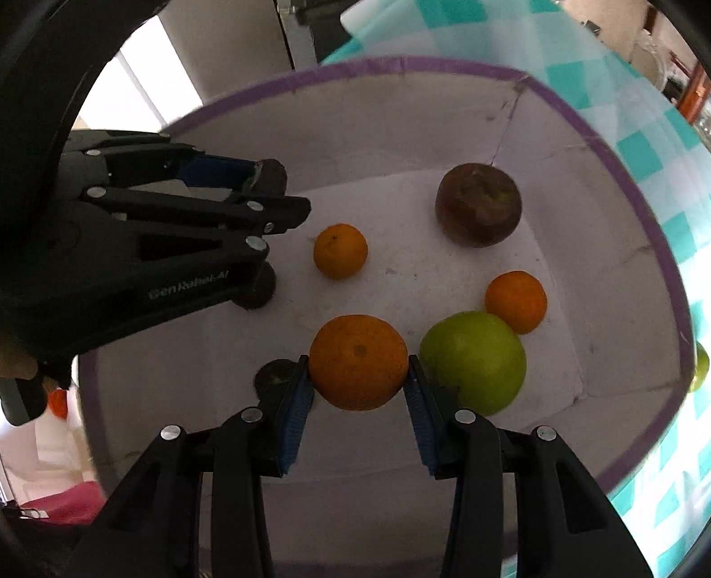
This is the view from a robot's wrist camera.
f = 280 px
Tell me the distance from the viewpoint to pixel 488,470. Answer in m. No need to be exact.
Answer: Close to 0.05 m.
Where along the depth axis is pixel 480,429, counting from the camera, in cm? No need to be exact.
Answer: 7 cm from the camera.
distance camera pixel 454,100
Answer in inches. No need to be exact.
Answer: Roughly 7 in from the viewpoint.
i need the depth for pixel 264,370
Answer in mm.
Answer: Roughly 171 mm.
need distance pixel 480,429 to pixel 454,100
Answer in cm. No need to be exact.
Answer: Close to 22 cm.
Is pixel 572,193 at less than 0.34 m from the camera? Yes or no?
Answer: yes
